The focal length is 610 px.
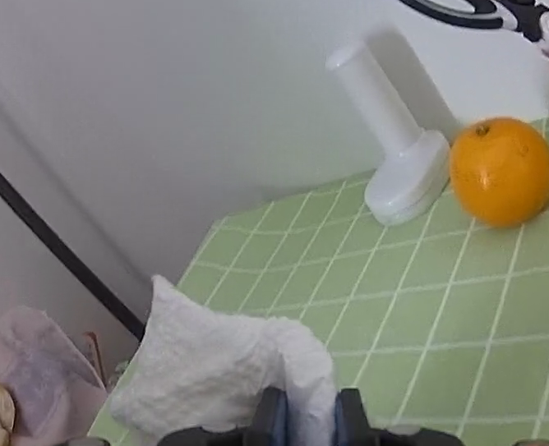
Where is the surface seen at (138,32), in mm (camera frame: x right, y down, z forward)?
(-129, -179, 545)

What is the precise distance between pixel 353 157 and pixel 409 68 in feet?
0.364

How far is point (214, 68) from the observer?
0.535 m

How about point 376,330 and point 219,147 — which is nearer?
point 376,330

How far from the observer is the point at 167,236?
0.759 metres

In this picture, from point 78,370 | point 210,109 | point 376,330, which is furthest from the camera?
point 78,370

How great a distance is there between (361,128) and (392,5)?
11.9cm

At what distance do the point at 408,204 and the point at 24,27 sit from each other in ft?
1.528

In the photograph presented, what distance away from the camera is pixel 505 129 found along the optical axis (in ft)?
1.058

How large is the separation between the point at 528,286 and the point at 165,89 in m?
0.403

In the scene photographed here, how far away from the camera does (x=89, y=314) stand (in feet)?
2.805

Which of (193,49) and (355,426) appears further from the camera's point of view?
(193,49)

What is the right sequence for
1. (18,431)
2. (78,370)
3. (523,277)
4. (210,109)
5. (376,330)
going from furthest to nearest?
(78,370), (18,431), (210,109), (376,330), (523,277)

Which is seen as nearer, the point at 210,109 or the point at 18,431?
the point at 210,109

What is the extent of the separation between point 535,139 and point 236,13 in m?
0.270

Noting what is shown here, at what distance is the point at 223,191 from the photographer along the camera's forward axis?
648mm

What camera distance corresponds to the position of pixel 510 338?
0.282 m

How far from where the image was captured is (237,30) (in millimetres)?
493

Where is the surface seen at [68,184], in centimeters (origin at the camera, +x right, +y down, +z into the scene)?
(-27.7, -5.4, 79.1)

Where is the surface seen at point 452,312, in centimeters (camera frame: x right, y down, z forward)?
(9.8, 4.9, 32.5)

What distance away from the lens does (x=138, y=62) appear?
22.58 inches

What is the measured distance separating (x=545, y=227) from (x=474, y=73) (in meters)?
0.146

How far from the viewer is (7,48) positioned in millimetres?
654
